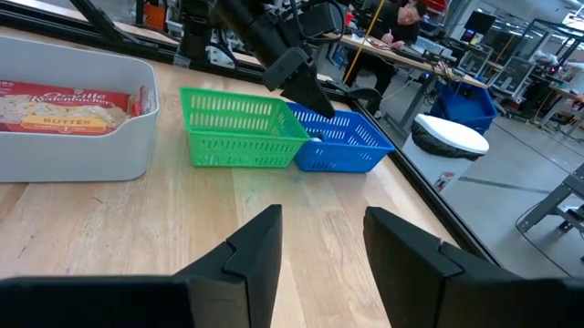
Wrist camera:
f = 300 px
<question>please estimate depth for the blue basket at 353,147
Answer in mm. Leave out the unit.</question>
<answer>412</answer>
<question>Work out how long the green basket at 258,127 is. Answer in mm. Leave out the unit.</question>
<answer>164</answer>
